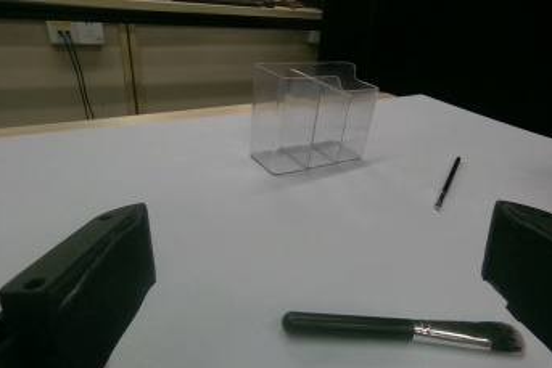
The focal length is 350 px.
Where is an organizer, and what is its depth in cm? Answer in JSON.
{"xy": [313, 100], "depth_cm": 33.6}
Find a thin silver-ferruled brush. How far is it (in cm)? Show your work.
Location: (483, 335)
Opposite edges: (284, 318), (521, 338)
Size in the image = sqrt((521 - 284)^2 + (338 - 318)^2) = 238 px
True size ≈ 14.3 cm
Depth = focal length * true size / size in the image = 350 * 14.3 / 238 = 21.0 cm
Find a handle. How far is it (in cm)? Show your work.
Location: (303, 323)
Opposite edges: (282, 321), (412, 330)
Size in the image = sqrt((412 - 282)^2 + (330 - 321)^2) = 130 px
True size ≈ 7.6 cm
Depth = focal length * true size / size in the image = 350 * 7.6 / 130 = 20.5 cm
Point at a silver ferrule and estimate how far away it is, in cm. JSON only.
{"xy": [427, 333], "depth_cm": 20.5}
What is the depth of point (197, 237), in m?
0.268
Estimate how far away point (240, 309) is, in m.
0.213
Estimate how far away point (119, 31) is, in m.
1.336
